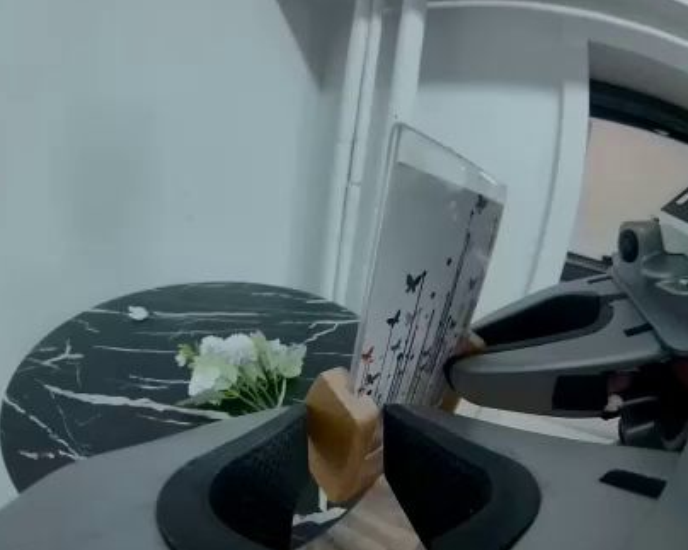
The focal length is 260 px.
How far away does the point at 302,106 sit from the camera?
996 millimetres

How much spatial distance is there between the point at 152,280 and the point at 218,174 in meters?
0.405

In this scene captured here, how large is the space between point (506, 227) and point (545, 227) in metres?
0.138

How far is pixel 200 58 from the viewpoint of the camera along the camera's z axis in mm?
586

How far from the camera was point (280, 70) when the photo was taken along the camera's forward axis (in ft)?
2.765

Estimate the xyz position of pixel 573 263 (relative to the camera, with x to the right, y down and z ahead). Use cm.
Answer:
(106.8, -6.3, 97.6)

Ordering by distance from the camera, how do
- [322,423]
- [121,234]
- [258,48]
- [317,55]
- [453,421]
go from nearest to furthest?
[453,421] → [322,423] → [121,234] → [258,48] → [317,55]

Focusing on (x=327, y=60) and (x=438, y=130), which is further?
(x=327, y=60)

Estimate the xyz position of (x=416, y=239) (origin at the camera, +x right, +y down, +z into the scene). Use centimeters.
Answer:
(2.6, -1.3, 9.1)

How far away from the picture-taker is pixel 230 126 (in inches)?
30.06

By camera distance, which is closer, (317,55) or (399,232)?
(399,232)

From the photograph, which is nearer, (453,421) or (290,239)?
(453,421)

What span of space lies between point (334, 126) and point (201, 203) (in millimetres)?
657

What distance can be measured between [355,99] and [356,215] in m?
0.410

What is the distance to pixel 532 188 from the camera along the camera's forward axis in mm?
770

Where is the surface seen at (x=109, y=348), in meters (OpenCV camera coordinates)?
(-0.464, 0.143, 0.390)

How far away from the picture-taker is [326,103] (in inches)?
40.94

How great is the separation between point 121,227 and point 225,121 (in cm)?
47.0

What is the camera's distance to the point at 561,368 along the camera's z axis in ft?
0.264

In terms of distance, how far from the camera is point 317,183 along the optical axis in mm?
1135

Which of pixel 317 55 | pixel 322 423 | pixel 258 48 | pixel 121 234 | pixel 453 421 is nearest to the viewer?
pixel 453 421

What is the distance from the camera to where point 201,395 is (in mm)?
311

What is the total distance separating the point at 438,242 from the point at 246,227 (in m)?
0.954
